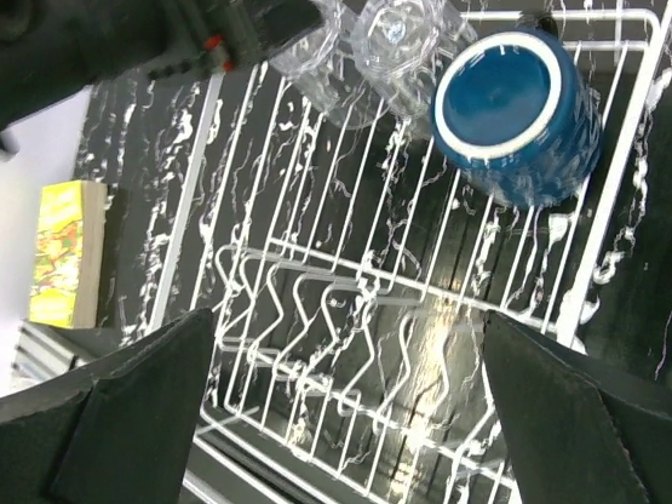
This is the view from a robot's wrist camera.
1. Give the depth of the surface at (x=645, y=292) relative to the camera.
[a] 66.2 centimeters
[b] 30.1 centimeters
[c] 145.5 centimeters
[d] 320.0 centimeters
b
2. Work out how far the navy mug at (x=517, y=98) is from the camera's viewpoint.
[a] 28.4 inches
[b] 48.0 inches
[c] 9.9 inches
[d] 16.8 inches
c
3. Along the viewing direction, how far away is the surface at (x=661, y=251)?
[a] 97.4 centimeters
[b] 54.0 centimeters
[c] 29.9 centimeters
c
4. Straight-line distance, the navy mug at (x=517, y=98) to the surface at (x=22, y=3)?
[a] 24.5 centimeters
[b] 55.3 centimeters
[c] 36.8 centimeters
a
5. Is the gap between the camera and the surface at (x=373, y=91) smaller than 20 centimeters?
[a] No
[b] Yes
a
